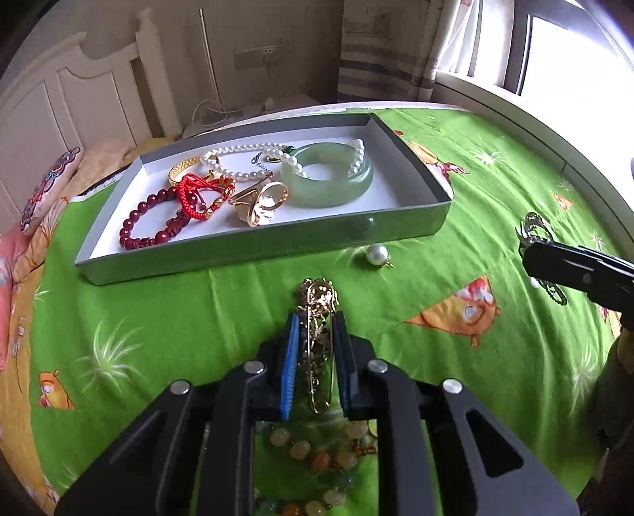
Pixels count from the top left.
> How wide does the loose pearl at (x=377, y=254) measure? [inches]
0.6 inches.
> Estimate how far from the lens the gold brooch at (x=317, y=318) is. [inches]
5.0 inches.
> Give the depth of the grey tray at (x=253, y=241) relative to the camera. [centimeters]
14.0 centimeters.
